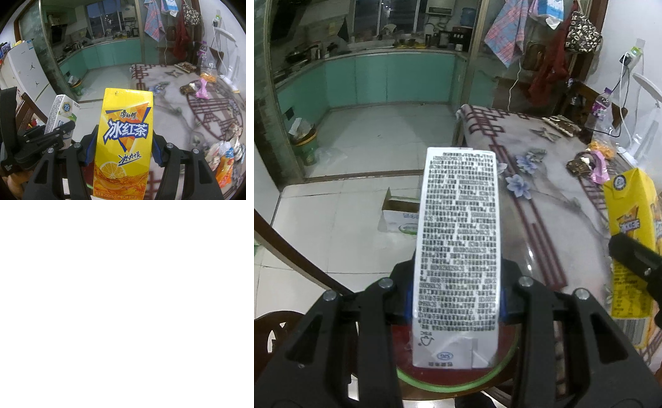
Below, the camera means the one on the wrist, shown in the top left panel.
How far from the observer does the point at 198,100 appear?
1.095 feet

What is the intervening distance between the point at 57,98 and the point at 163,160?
0.205 m

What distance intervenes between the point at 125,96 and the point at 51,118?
0.501 ft

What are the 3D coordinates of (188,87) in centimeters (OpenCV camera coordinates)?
(30.9, -7.7, 36.2)

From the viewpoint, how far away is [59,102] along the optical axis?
154 mm

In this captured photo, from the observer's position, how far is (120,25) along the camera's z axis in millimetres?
2086

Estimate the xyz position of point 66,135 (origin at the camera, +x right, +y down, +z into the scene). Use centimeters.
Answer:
(-11.3, 6.3, 15.6)

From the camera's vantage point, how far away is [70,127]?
0.522ft

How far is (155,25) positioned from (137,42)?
1541mm

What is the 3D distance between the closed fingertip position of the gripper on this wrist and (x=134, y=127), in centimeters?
4.2

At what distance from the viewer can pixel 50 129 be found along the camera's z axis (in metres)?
0.135

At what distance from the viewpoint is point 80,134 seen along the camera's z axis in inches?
45.05

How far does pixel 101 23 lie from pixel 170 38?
8.010ft

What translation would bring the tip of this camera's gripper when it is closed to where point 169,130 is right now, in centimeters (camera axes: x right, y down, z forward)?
(14.7, 4.9, 14.4)

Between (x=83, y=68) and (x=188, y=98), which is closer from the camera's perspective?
(x=188, y=98)

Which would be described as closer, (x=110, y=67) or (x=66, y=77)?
(x=66, y=77)

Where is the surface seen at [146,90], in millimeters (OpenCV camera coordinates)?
(105, -62, 427)

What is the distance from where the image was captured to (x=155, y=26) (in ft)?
2.205

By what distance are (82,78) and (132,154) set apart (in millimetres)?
2537

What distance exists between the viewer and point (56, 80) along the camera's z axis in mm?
1288

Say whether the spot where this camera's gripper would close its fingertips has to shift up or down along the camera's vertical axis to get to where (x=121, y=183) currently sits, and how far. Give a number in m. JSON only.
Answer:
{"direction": "down", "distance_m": 0.044}

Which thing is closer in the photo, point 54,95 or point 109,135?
point 109,135

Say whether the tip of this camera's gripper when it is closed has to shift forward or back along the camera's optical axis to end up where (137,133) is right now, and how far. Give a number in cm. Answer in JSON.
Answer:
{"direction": "back", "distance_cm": 4.1}

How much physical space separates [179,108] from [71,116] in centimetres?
36.1

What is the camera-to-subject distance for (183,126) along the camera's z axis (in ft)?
0.886

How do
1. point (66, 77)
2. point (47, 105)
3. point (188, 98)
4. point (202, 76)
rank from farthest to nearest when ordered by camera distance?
point (66, 77)
point (47, 105)
point (202, 76)
point (188, 98)

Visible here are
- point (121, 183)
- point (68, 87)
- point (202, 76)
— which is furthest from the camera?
point (68, 87)
